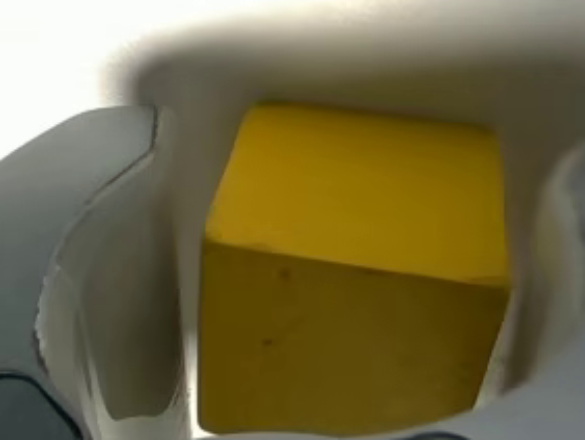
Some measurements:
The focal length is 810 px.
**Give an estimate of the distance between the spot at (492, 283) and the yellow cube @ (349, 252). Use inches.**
0.7 in

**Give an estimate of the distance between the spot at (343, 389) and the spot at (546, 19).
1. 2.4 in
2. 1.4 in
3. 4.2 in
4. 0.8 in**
1

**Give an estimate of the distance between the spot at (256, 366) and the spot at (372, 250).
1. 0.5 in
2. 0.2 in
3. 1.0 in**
3

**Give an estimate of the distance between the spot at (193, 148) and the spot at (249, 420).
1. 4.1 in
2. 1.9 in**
2

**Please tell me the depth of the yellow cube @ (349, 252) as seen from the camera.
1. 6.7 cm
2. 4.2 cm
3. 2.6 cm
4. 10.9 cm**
4

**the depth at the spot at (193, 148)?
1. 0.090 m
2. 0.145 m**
2

